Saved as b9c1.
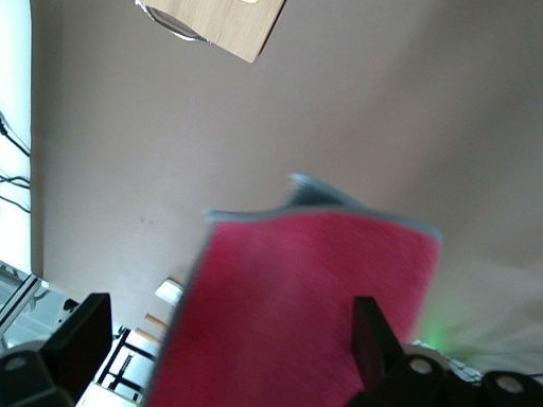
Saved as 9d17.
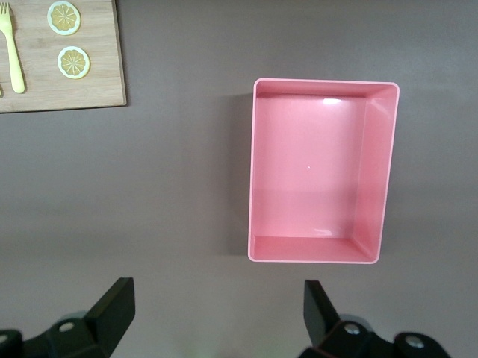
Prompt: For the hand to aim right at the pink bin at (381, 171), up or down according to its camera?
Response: Up.

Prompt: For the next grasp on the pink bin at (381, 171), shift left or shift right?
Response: Right.

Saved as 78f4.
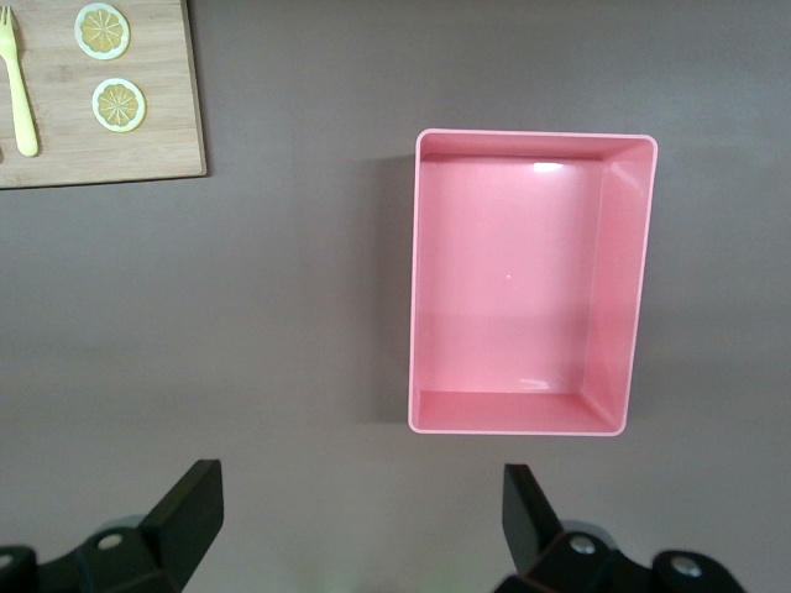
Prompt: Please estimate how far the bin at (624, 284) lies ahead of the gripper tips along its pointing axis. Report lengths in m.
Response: 0.363m.

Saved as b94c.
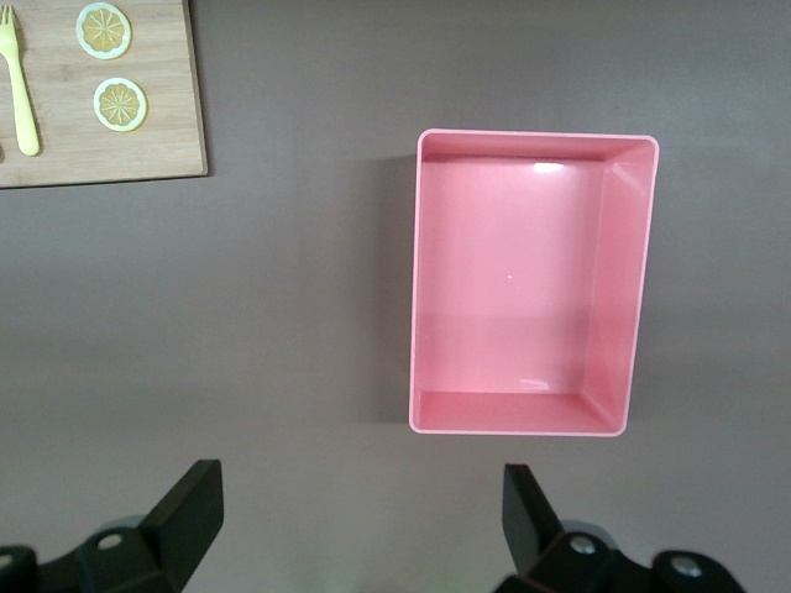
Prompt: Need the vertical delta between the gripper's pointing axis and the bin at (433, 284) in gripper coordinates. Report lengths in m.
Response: 0.026m up.

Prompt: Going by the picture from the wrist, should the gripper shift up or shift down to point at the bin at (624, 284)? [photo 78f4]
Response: Up.

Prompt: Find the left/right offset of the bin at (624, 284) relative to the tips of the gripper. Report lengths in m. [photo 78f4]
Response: 0.262m to the right.

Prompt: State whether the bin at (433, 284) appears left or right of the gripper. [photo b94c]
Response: Right.

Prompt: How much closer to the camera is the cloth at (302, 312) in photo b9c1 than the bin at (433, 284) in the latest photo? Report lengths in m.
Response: 0.436m.

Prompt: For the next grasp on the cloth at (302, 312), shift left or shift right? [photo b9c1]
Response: Right.

